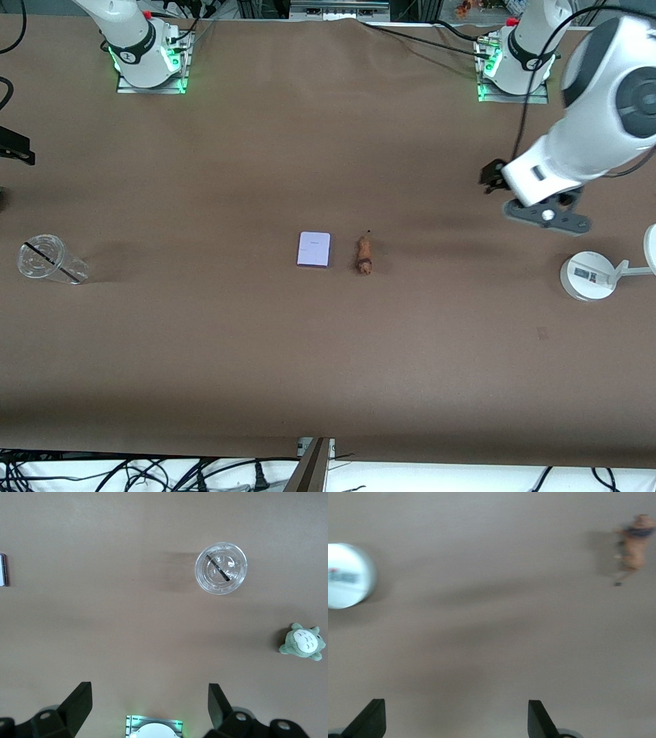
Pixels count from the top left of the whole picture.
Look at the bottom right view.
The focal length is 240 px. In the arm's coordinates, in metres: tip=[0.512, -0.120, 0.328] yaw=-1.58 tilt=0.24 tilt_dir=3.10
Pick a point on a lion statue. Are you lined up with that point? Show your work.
Lion statue: pixel (636, 541)
Going straight down, the gripper lands at: (468, 591)
Gap right in the image ≈ 0.291 m
Gap up in the image ≈ 0.094 m
Image right, in the arm's axes = (cos(yaw), sin(yaw)) = (cos(-1.58), sin(-1.58)) = (-0.009, -1.000)
Image up, in the arm's axes = (-sin(yaw), cos(yaw)) = (1.000, -0.009)
Move = gap right × image right + gap up × image up = 0.291 × (-0.009, -1.000) + 0.094 × (1.000, -0.009) = (0.091, -0.292) m
New position = tip + move = (0.512, -0.120) + (0.091, -0.292) = (0.603, -0.412) m
Length of the move = √(0.091² + (-0.292)²) = 0.306 m
Lined up (within 0.02 m)? 0.306 ≥ 0.02, so no
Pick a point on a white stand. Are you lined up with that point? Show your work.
White stand: pixel (336, 576)
Going straight down, the gripper lands at: (468, 591)
Gap right in the image ≈ -0.239 m
Gap up in the image ≈ 0.040 m
Image right, in the arm's axes = (cos(yaw), sin(yaw)) = (cos(-1.58), sin(-1.58)) = (-0.009, -1.000)
Image up, in the arm's axes = (-sin(yaw), cos(yaw)) = (1.000, -0.009)
Move = gap right × image right + gap up × image up = -0.239 × (-0.009, -1.000) + 0.040 × (1.000, -0.009) = (0.042, 0.239) m
New position = tip + move = (0.512, -0.120) + (0.042, 0.239) = (0.554, 0.119) m
Length of the move = √(0.042² + 0.239²) = 0.243 m
Lined up (within 0.02 m)? 0.243 ≥ 0.02, so no
